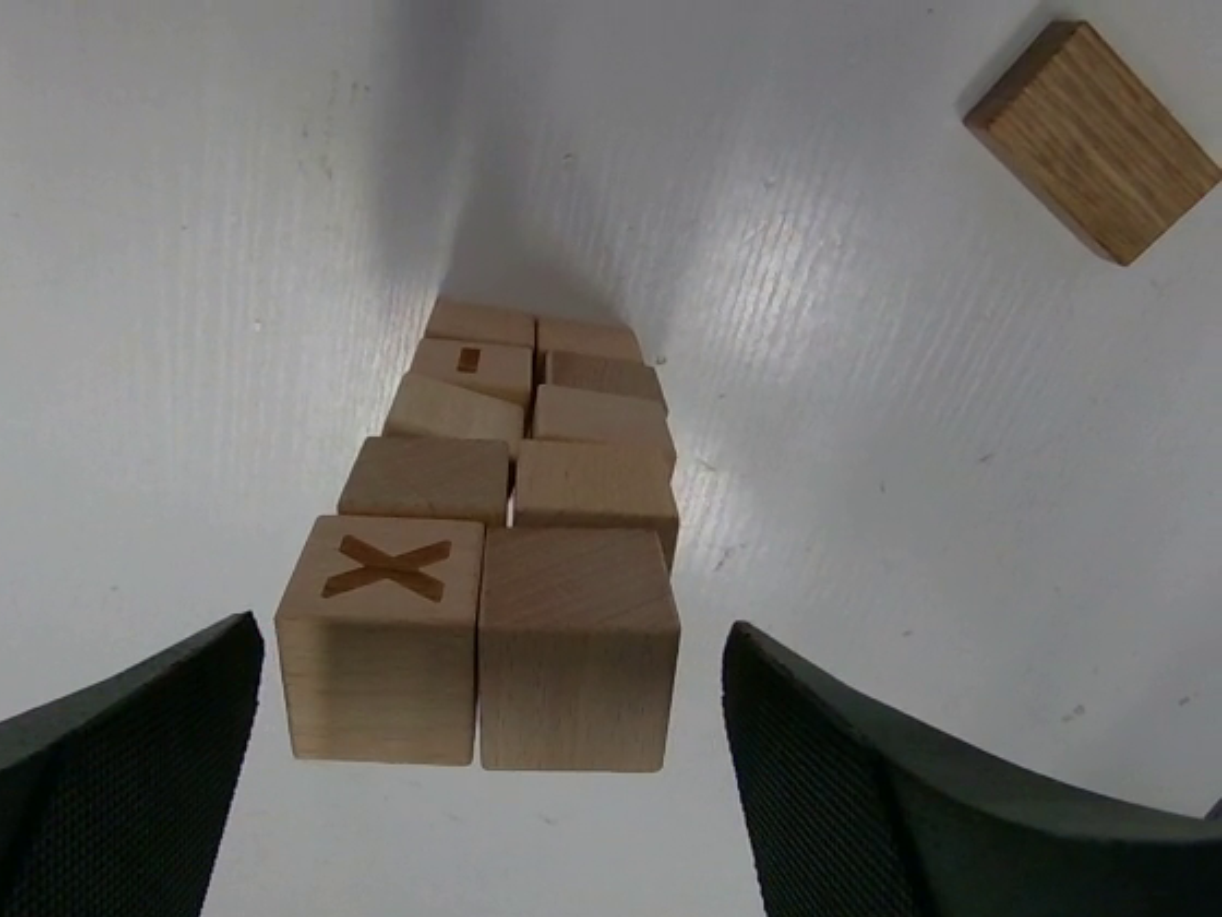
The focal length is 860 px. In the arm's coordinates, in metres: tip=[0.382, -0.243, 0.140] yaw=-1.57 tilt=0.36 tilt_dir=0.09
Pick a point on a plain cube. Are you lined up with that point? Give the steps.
Plain cube: pixel (577, 649)
Going straight down, the gripper lands at: (486, 630)
Error right in the image ≈ 0.015 m
Error up in the image ≈ 0.010 m, after correcting for the viewing angle (in raw pixels, the point is below the landing spot)
Image right, in the arm's axes = (cos(yaw), sin(yaw)) = (cos(-1.57), sin(-1.57)) = (0.001, -1.000)
Image up, in the arm's axes = (-sin(yaw), cos(yaw)) = (1.000, 0.001)
Move = error right · image right + error up · image up = 0.015 · (0.001, -1.000) + 0.010 · (1.000, 0.001) = (0.010, -0.015) m
Goal = tip + move = (0.382, -0.243) + (0.010, -0.015) = (0.392, -0.258) m
Distance to move = √(0.010² + (-0.015)²) = 0.018 m
Lined up (within 0.02 m)? 0.018 < 0.02, so yes
